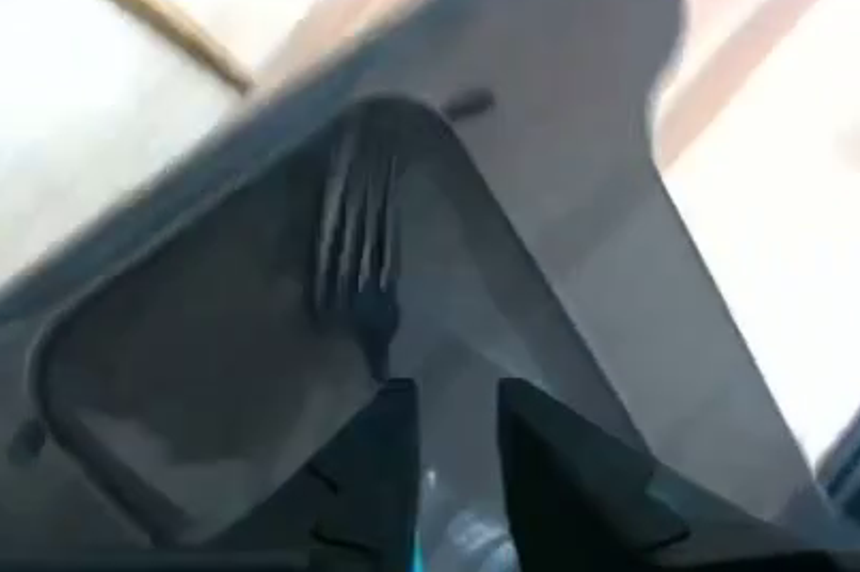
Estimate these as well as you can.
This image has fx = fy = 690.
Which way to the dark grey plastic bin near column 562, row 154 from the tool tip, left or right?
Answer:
Relative to the end effector, the dark grey plastic bin near column 562, row 154 falls on the right.
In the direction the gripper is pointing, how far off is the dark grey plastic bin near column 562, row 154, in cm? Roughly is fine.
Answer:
Counting only the direction the gripper points, the dark grey plastic bin near column 562, row 154 is ahead of the jaw tips by 10 centimetres.
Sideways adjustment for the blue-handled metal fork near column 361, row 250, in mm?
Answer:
Measured sideways from the fingers, the position of the blue-handled metal fork near column 361, row 250 is 19 millimetres left.
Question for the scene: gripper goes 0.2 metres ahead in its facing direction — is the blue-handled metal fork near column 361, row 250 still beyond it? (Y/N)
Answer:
N
